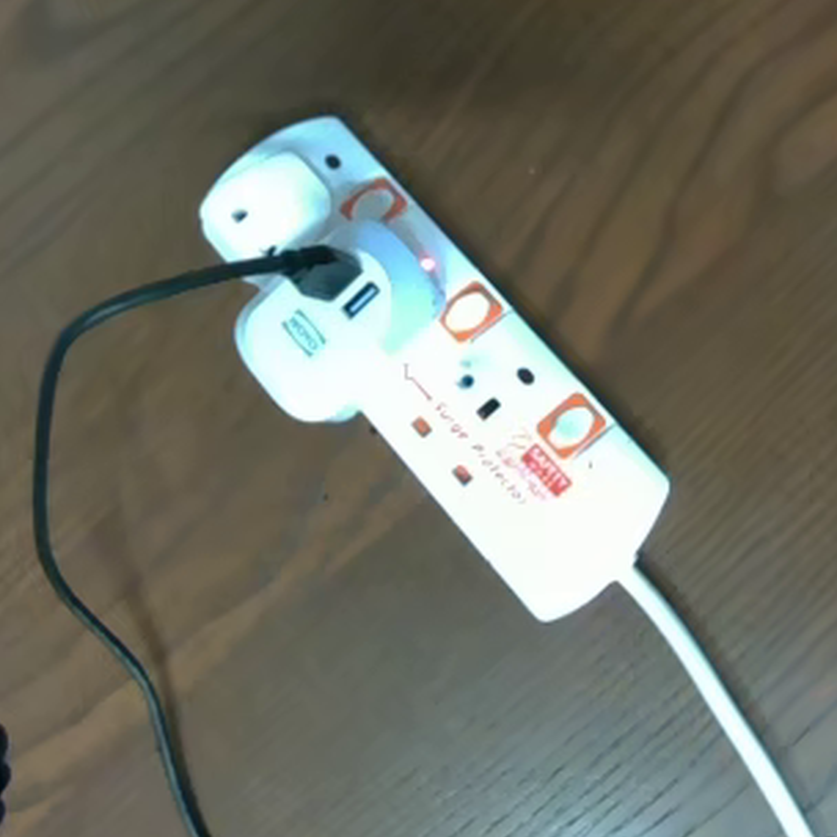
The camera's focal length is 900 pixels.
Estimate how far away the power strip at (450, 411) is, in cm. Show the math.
Real span ≈ 20.7 cm
Edge pixels: (226, 171), (609, 582)
Apparent span = √((609 − 226)² + (582 − 171)²) = 562 px
Depth = focal length × real span ÷ apparent span = 900 × 20.7 ÷ 562 = 33.1 cm
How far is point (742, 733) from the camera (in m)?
0.31
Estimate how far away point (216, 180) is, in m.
0.38
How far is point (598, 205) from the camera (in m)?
0.34
